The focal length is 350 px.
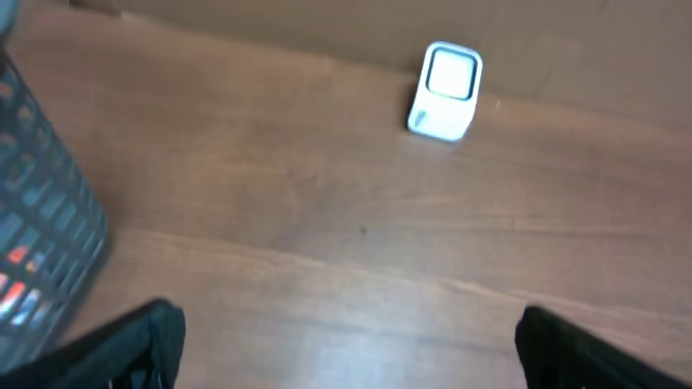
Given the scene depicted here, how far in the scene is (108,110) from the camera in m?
0.500

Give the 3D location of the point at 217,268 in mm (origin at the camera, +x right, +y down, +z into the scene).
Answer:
(-150, 85, 407)

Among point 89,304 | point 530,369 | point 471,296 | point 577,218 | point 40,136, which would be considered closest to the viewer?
point 530,369

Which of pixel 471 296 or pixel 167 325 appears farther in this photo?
pixel 471 296

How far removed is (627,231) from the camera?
1.693 feet

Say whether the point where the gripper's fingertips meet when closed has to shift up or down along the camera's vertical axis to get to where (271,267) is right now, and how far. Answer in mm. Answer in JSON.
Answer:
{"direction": "down", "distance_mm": 52}

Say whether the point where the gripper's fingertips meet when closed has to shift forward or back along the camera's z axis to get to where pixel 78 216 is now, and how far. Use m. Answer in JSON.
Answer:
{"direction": "forward", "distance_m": 0.212}

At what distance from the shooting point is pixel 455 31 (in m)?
0.562

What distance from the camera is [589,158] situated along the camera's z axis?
58.3cm

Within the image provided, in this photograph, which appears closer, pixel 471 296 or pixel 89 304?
pixel 89 304

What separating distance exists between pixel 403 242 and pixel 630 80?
502mm

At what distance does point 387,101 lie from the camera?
58.7 cm

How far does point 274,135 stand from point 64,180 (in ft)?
0.910

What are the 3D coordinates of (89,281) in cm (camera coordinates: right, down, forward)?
(-26.8, 9.0, 36.1)

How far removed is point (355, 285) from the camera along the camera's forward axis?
419 mm

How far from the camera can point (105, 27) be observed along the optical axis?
1.925 ft

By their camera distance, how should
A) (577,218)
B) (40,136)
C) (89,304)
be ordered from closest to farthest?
1. (40,136)
2. (89,304)
3. (577,218)

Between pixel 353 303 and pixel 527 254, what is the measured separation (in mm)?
250

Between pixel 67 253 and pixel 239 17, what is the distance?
0.468m

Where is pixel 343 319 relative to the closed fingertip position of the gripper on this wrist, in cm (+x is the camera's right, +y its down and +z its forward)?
(-0.4, 10.7, 30.2)

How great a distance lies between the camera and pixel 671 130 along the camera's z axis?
65.1cm

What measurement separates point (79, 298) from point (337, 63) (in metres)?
0.500

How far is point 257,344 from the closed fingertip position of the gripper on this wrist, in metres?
0.318

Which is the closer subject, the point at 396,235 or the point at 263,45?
the point at 396,235

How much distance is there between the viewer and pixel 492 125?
0.591m

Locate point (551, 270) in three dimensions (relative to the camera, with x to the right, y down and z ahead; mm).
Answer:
(273, 101, 466)

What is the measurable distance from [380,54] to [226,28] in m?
0.277
